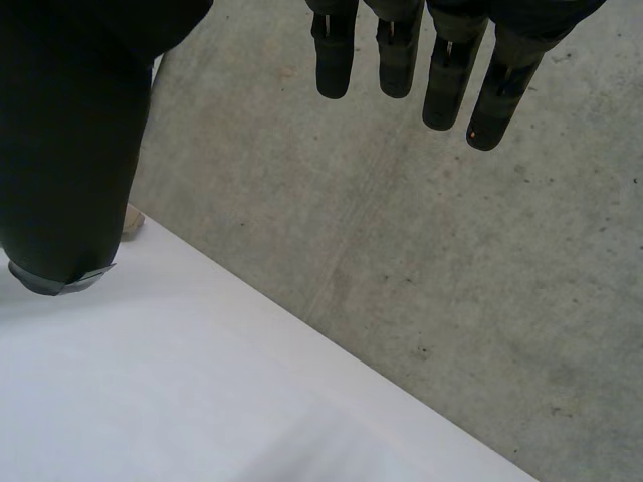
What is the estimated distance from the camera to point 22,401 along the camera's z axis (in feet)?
1.069

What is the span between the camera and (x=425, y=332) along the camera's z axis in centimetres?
65.6

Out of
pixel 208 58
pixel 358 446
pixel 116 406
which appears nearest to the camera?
pixel 116 406

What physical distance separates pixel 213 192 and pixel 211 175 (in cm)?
3.7

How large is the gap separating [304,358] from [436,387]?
22.6 cm

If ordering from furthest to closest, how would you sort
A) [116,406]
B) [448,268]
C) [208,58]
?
1. [208,58]
2. [448,268]
3. [116,406]

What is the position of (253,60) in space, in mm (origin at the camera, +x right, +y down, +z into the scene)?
(-130, -357, 796)

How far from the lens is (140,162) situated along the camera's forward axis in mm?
929

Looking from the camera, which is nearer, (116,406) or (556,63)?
(116,406)

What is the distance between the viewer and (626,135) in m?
0.542

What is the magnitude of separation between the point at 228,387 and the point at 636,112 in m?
0.646

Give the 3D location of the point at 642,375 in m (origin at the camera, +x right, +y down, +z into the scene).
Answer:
(0.442, 0.187, 0.534)

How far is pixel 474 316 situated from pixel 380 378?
18.7 cm

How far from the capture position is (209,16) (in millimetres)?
841

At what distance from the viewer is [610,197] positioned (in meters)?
0.549

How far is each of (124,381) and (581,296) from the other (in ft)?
1.972

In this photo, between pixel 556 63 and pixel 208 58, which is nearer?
pixel 556 63

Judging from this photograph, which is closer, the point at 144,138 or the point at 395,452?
the point at 395,452

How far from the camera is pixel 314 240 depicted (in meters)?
0.739

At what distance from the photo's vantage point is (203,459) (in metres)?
0.350

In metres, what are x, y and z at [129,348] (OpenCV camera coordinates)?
(-0.214, 0.126, 0.445)

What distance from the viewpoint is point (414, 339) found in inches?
26.11

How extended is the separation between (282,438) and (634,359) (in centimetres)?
48.9
